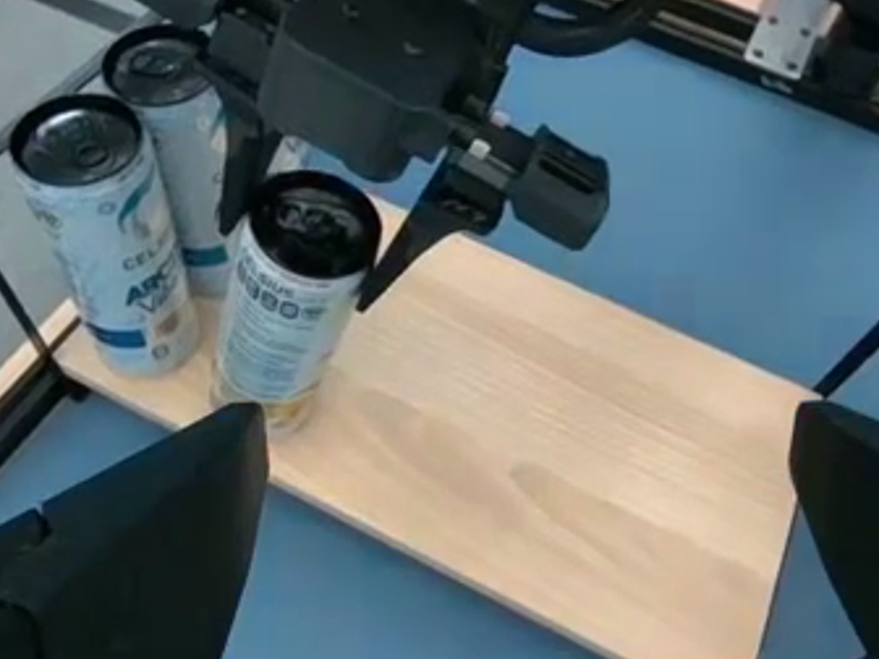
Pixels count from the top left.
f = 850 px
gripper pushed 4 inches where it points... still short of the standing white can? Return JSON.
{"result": true}
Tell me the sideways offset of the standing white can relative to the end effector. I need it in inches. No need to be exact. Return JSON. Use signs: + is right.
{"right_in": -3}
